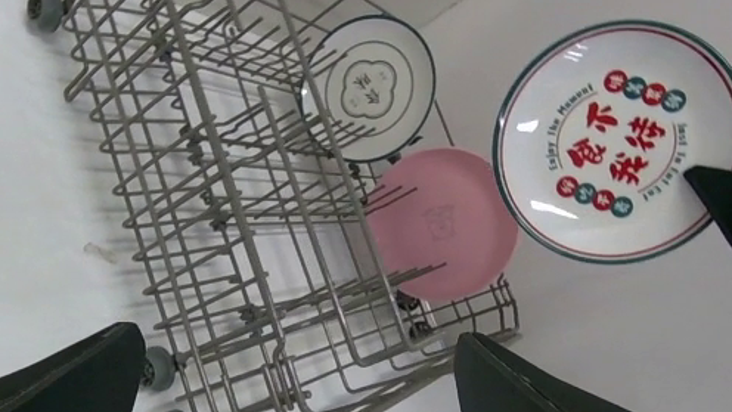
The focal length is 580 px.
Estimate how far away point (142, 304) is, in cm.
49.8
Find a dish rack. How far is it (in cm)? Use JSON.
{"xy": [329, 353], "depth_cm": 66.0}
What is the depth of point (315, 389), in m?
0.632
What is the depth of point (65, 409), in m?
0.106
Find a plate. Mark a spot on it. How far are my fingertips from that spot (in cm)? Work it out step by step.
Where the fingertips would meet: pixel (295, 339), depth ≈ 14.9 cm
Plate: pixel (629, 102), depth ≈ 48.6 cm
Forward = object depth − fingertip depth = 48.6 − 14.9 = 33.7 cm
Right of the fingertips ≈ 26.9 cm
Down from the fingertips ≈ -16.1 cm
Straight-line distance = √(forward² + right² + down²) = √(33.7² + 26.9² + (-16.1)²) = 46.0 cm
